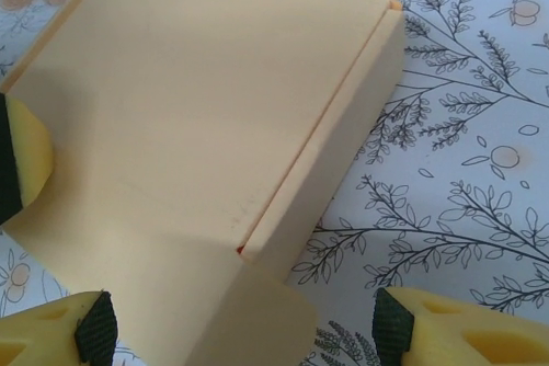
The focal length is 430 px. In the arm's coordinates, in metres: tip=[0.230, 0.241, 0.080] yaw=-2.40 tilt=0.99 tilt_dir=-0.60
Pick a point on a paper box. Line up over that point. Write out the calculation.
Paper box: pixel (208, 94)
Going straight down, the gripper lands at: (285, 327)
Offset right in the image ≈ -0.018 m
Offset up in the image ≈ 0.076 m
Image right, in the arm's axes = (cos(yaw), sin(yaw)) = (cos(-2.40), sin(-2.40)) = (-0.737, -0.675)
Image up, in the arm's axes = (-sin(yaw), cos(yaw)) = (0.675, -0.737)
Move = offset right · image right + offset up · image up = -0.018 · (-0.737, -0.675) + 0.076 · (0.675, -0.737) = (0.065, -0.044) m
Goal = tip + move = (0.230, 0.241) + (0.065, -0.044) = (0.295, 0.197) m
Length of the move = √(0.065² + (-0.044)²) = 0.078 m
Lined up before moving (within 0.02 m)? 0.078 ≥ 0.02, so no
